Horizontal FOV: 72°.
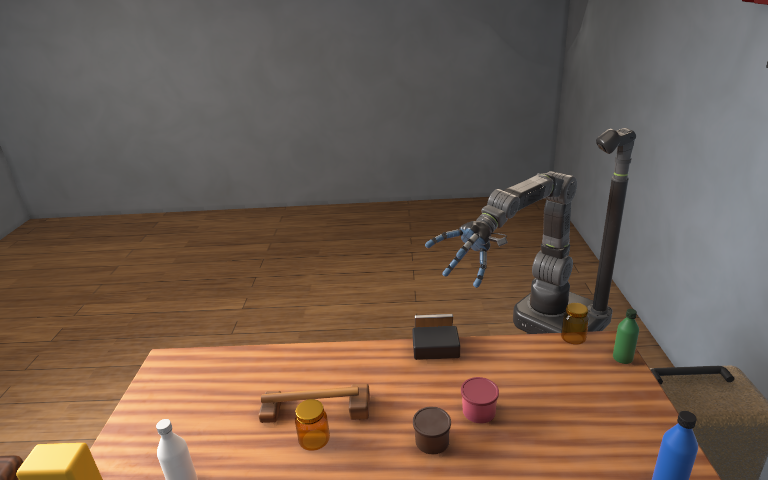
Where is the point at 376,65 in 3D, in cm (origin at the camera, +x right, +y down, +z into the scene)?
(-6.5, -152.1, 460.8)

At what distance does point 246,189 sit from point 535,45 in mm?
2953

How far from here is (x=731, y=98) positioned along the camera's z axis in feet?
7.62

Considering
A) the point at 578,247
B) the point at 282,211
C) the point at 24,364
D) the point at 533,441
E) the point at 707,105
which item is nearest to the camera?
the point at 533,441

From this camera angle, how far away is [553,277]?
1.94 m

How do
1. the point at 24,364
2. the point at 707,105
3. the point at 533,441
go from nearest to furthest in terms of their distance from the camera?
the point at 533,441, the point at 707,105, the point at 24,364

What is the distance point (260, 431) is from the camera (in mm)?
1479

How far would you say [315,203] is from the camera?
5215 mm

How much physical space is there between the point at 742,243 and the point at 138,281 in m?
3.90

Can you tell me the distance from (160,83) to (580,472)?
4630 mm

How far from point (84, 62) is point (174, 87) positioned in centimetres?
77.9

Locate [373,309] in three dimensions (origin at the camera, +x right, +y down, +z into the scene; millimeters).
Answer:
(-71, 470, 3576)

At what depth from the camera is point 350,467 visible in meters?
1.35

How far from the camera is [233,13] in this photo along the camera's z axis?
4.42 m

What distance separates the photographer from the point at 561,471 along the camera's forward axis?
131.0cm

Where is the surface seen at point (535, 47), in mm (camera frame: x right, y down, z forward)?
(1298, -1649, 4529)

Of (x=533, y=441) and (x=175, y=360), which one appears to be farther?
(x=175, y=360)

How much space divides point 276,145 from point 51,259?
2152 millimetres

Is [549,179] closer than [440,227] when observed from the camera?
Yes

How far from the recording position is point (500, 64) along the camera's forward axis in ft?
15.08

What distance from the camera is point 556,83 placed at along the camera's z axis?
466.6 cm

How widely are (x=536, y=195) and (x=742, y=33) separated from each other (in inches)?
54.99
